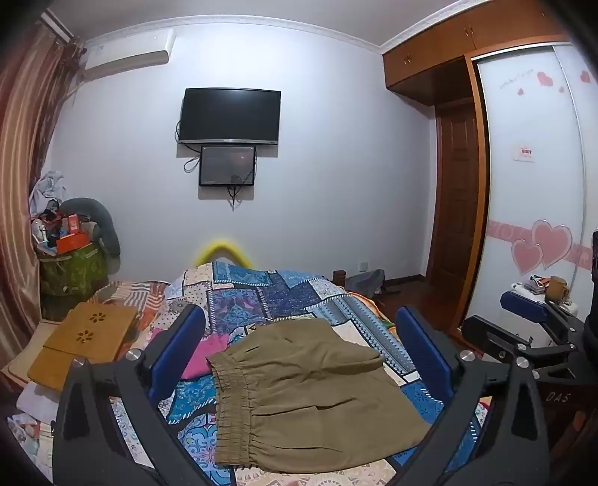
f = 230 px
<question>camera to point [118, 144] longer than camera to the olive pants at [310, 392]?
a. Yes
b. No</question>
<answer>a</answer>
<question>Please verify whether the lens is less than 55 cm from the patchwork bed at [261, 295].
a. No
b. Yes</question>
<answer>a</answer>
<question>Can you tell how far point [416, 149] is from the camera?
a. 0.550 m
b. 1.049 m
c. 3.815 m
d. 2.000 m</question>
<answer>d</answer>
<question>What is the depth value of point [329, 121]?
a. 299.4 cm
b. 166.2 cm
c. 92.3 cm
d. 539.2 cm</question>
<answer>b</answer>
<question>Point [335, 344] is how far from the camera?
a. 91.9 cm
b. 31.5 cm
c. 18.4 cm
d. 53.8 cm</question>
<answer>d</answer>
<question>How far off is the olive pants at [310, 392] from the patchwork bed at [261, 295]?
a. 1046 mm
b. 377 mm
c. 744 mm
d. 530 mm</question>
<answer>d</answer>
